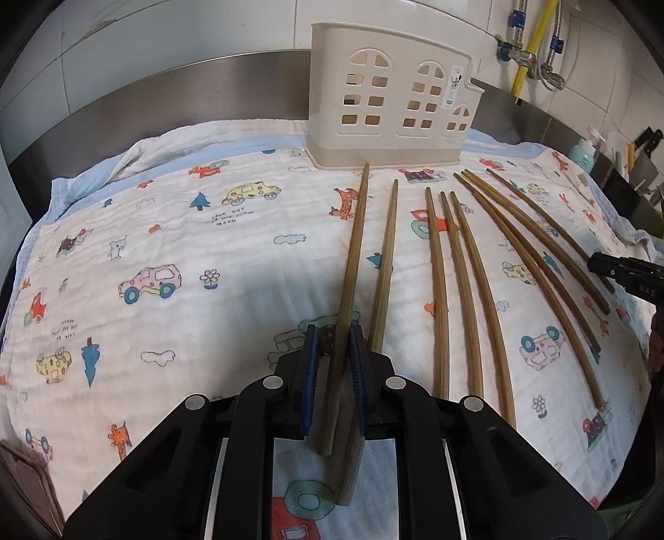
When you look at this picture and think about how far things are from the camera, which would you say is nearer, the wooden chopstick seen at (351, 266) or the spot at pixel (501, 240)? It looks like the wooden chopstick seen at (351, 266) is nearer.
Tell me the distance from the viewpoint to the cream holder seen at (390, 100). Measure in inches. The cream holder seen at (390, 100) sits about 7.5 in away.
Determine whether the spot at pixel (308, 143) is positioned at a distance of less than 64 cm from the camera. yes
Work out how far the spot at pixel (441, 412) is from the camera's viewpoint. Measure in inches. The spot at pixel (441, 412) sits about 2.6 in away.
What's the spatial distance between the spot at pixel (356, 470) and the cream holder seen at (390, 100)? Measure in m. The distance is about 0.264 m.
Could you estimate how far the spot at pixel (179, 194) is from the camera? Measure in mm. Depth: 198 mm.
